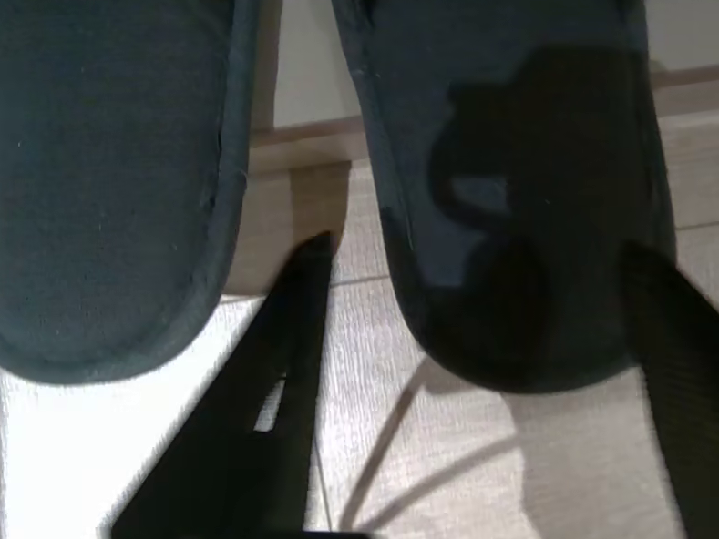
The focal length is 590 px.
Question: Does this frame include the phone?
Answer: Nope

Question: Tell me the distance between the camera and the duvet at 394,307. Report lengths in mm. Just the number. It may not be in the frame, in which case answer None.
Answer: None

